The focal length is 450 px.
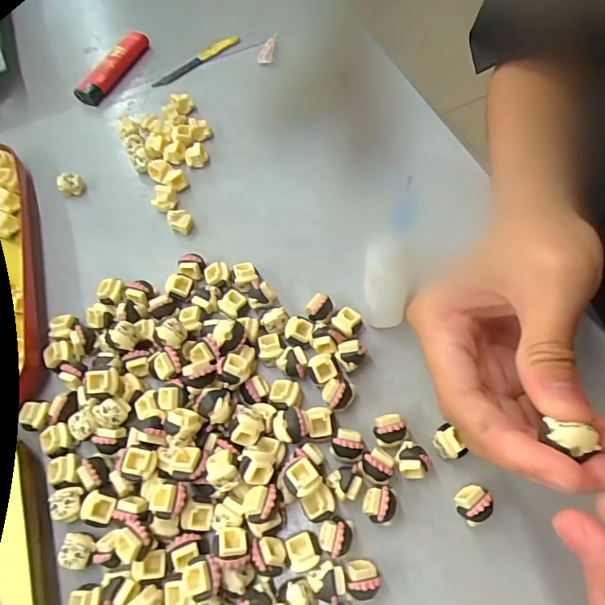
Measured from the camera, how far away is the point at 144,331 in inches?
9.83

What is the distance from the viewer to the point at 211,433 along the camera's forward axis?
221 mm

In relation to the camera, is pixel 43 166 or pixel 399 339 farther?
pixel 43 166

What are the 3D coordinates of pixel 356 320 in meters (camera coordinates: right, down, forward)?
(0.029, 0.010, 0.247)

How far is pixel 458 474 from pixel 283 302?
0.130 meters

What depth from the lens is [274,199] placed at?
0.988 feet

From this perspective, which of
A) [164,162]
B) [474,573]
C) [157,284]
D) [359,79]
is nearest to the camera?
[474,573]

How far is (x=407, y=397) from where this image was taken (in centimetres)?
23.5

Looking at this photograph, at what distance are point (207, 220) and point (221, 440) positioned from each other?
0.148 meters

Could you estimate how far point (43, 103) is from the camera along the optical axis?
37.0cm

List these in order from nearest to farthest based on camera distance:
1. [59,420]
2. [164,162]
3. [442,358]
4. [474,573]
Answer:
[442,358] < [474,573] < [59,420] < [164,162]

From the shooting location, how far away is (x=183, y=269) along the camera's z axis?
26.8cm

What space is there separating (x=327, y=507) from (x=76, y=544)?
113mm

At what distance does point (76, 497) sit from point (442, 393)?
0.174 m

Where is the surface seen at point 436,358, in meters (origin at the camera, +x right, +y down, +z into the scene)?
(0.051, 0.021, 0.172)

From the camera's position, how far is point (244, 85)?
354 mm

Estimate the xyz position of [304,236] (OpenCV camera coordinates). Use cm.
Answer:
(0.1, -4.2, 28.9)

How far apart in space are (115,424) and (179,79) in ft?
0.902

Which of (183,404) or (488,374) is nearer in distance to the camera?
(488,374)

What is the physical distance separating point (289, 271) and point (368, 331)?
62 millimetres

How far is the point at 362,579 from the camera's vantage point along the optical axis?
190 millimetres

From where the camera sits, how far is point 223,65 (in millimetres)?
371

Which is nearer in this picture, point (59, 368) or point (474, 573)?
point (474, 573)
